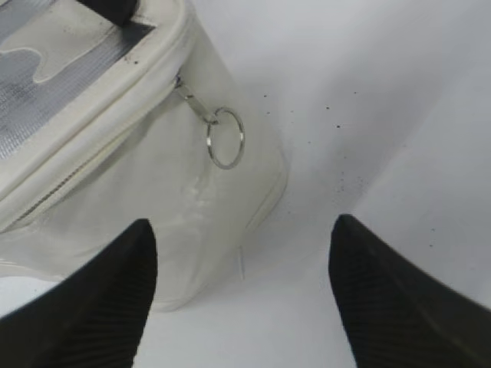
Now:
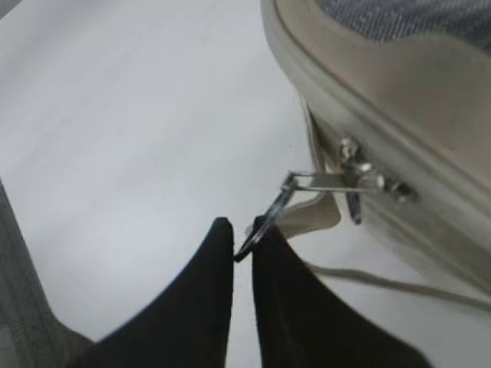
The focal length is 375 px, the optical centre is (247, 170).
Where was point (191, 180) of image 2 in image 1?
out of view
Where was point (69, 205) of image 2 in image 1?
out of view
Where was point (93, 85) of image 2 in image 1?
out of view
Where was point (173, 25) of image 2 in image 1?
out of view
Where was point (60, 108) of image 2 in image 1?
out of view
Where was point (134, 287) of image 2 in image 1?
out of view
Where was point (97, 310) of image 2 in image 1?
out of view
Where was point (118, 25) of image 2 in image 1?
out of view
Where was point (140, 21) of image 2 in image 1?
out of view
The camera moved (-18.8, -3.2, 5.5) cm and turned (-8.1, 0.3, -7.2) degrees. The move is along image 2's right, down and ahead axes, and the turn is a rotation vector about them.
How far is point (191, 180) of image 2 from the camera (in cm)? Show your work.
Match in image 1: out of view, so can't triangulate
Depth by eye ≈ 26.0 cm
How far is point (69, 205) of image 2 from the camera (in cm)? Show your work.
Match in image 1: out of view, so can't triangulate
Depth by eye ≈ 28.8 cm
